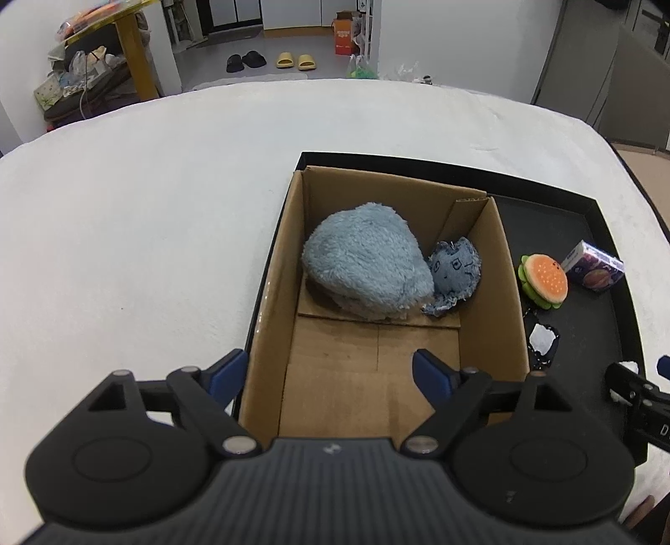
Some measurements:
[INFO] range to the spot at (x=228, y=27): 2173 millimetres
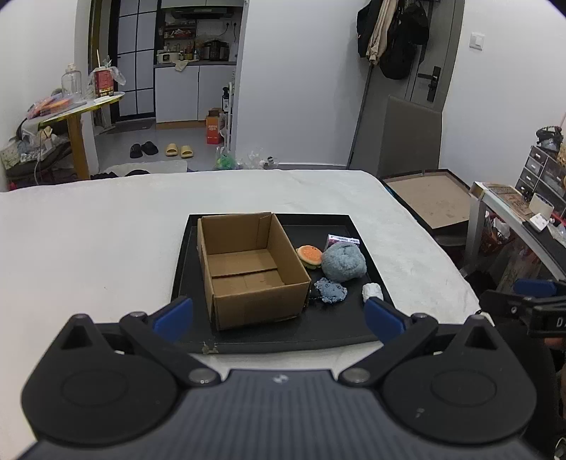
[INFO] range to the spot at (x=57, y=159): 1065 millimetres
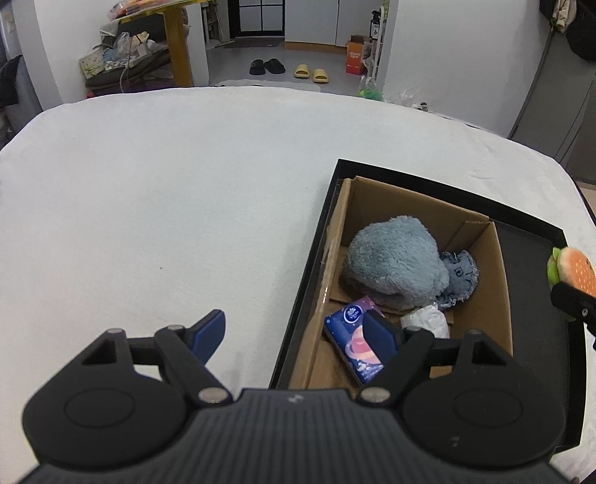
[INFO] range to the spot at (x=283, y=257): 306 millimetres
